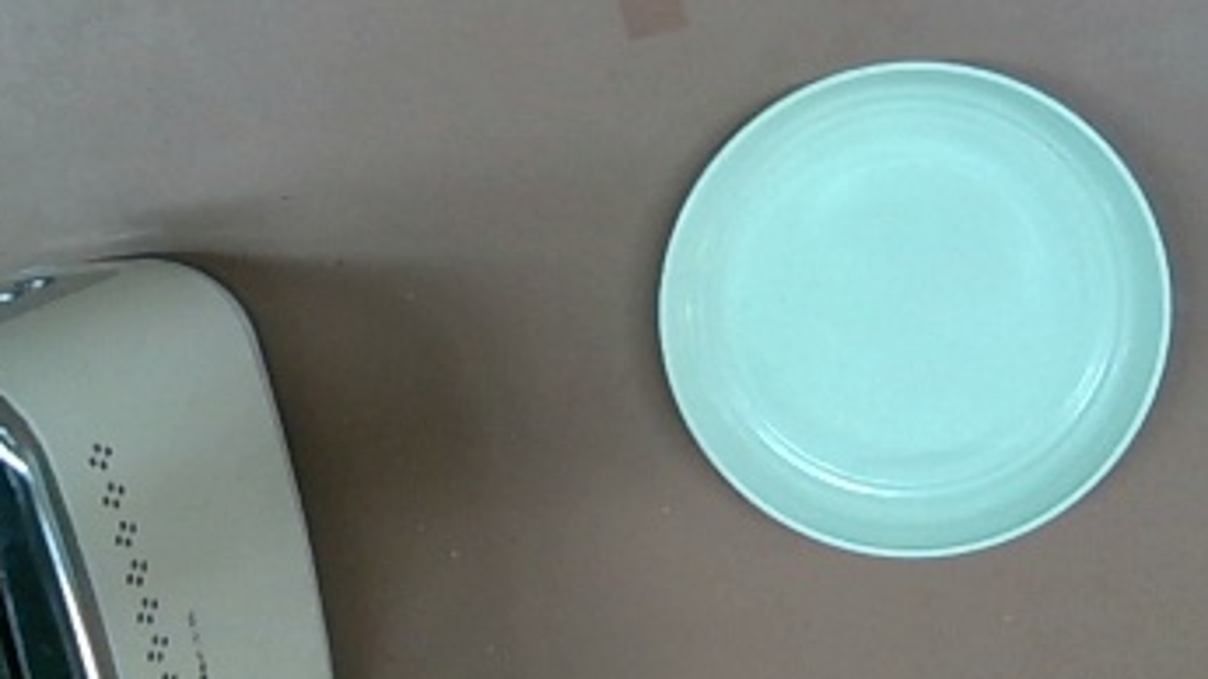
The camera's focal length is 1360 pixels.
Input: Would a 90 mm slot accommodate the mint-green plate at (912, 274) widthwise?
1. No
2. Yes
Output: 1.
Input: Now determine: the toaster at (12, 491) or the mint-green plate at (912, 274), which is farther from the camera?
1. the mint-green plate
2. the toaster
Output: 1.
